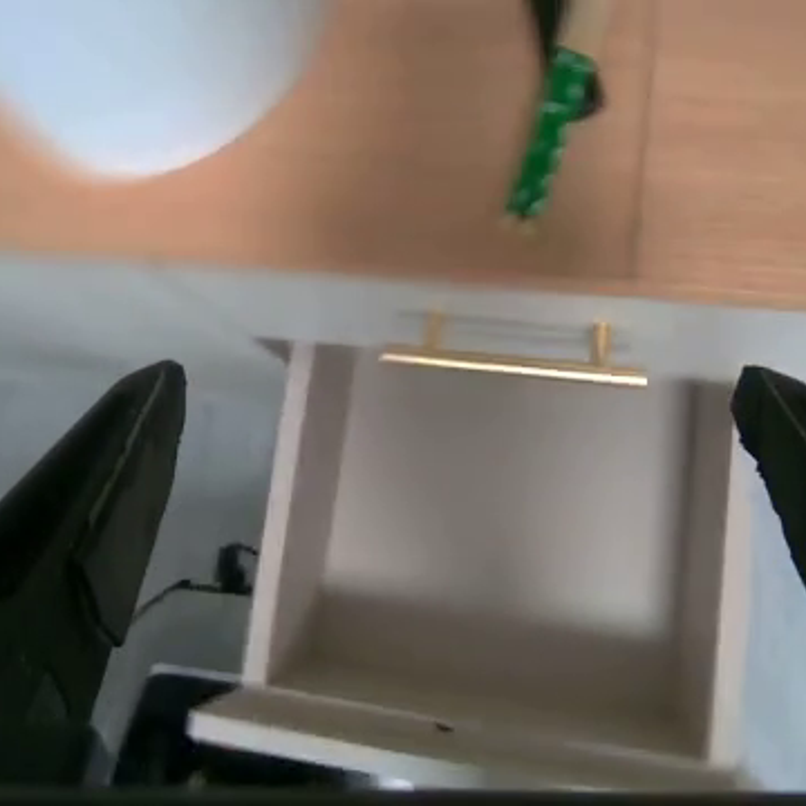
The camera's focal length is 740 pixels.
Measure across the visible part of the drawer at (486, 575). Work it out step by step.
Real size ≈ 34.8 cm
Edges: (262, 552), (745, 603)
Apparent size = √((745 - 262)² + (603 - 552)²) = 486 px
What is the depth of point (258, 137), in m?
0.319
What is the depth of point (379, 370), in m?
0.697
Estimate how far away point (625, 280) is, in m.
0.292
